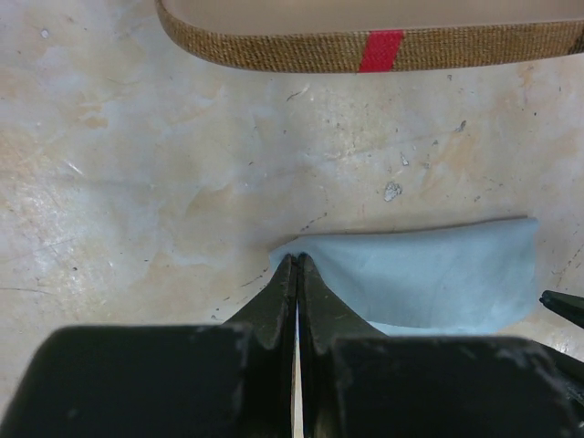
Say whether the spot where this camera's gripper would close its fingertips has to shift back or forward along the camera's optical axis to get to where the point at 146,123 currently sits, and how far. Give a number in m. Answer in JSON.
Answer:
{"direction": "back", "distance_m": 0.022}

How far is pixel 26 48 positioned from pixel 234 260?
0.333ft

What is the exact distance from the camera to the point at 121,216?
135mm

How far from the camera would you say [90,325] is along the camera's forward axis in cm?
14.4

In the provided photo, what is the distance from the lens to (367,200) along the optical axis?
16.0 cm

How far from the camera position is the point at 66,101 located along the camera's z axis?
0.392 feet

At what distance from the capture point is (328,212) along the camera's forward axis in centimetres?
15.7

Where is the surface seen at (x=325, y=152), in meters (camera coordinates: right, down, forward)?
(0.012, -0.028, 0.148)

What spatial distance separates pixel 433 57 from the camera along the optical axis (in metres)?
0.094

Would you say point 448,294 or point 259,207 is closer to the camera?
point 259,207

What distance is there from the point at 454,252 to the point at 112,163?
0.159 m

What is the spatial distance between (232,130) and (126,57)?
43 millimetres

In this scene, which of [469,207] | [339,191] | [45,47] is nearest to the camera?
[45,47]

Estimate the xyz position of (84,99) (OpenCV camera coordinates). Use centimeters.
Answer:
(-7.3, -4.1, 12.1)

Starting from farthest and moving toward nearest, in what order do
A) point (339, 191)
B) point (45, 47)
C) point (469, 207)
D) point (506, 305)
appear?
point (506, 305), point (469, 207), point (339, 191), point (45, 47)

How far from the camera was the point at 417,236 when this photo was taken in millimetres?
172

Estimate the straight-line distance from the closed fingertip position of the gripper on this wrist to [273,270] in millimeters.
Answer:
15

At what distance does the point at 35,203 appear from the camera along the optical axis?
126 millimetres

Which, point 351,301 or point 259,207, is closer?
point 259,207

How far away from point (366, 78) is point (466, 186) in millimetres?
74

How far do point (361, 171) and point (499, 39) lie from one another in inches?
2.79

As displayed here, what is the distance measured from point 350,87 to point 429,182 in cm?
5.8

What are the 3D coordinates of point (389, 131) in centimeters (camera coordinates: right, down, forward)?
(4.0, -3.8, 15.3)

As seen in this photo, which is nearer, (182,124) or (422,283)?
(182,124)

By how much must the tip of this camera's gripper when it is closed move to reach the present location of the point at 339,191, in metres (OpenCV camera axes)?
(0.018, -0.031, 0.006)

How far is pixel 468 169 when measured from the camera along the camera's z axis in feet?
0.555

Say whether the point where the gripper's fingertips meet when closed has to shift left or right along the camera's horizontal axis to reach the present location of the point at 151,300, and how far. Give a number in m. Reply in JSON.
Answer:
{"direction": "left", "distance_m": 0.061}
